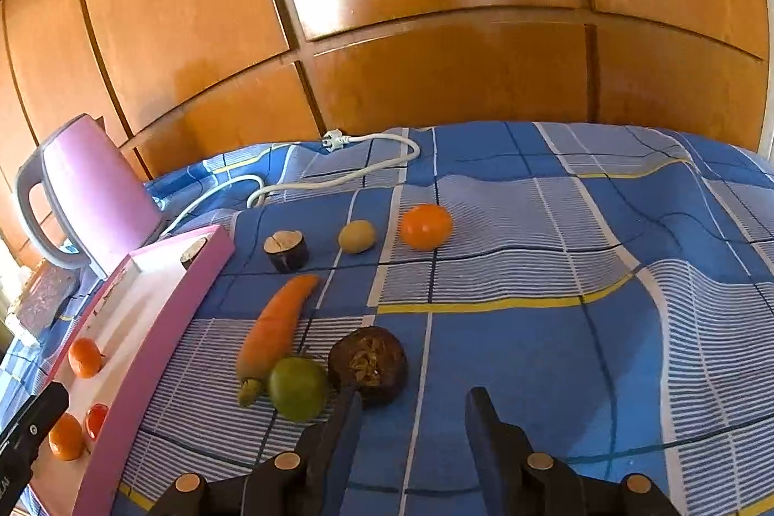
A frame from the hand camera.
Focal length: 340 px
How far should the jaws open to grab the small orange @ (424,226)?
(A) 5 mm
(B) 19 mm
(C) 38 mm
(D) 10 mm
Answer: C
Give an estimate of the distance between the blue checked cloth @ (646,301) and the dark brown round fruit @ (369,359).
(A) 49 mm
(B) 106 mm
(C) 155 mm
(D) 72 mm
Answer: C
